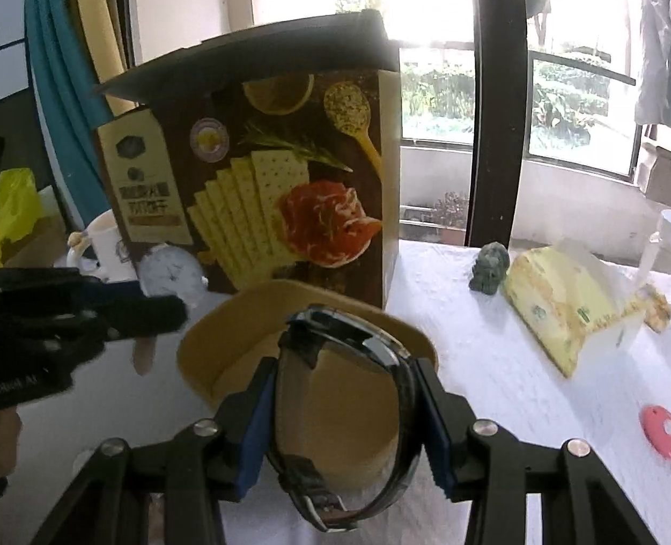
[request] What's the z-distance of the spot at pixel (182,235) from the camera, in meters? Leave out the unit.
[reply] 0.315
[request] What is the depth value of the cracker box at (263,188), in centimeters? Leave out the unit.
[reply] 26.0
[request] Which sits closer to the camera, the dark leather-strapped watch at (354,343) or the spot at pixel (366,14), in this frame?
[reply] dark leather-strapped watch at (354,343)
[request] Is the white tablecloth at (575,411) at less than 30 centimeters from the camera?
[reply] Yes.
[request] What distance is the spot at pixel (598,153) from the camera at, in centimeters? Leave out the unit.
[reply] 142.9
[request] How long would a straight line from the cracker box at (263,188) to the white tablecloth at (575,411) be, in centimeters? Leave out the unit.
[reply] 30.4
